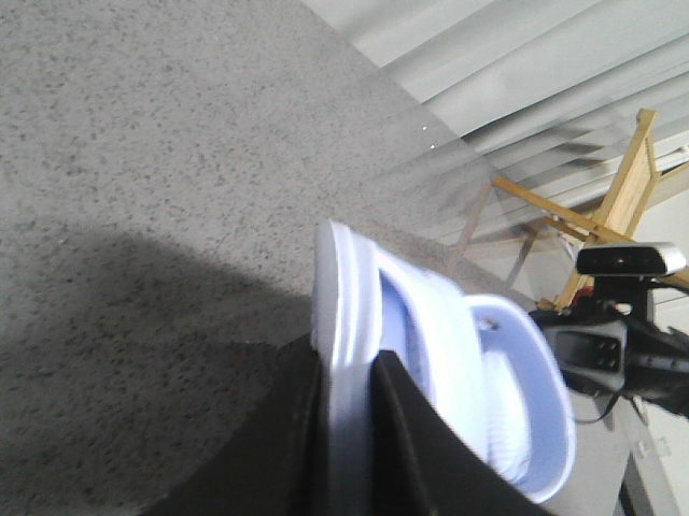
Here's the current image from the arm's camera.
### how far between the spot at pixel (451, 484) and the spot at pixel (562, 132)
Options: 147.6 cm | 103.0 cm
103.0 cm

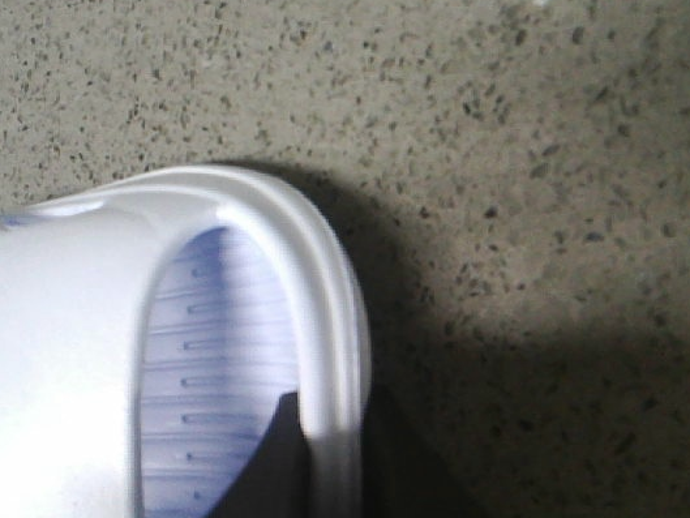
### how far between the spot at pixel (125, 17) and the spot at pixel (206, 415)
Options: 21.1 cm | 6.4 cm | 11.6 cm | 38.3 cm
11.6 cm

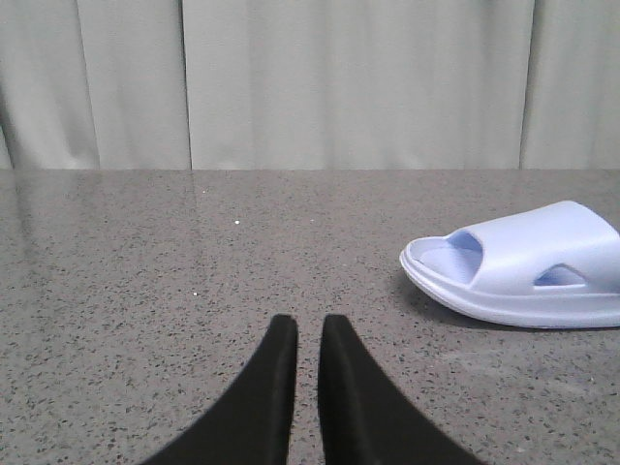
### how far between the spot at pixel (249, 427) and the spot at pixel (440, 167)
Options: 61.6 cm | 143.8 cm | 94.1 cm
61.6 cm

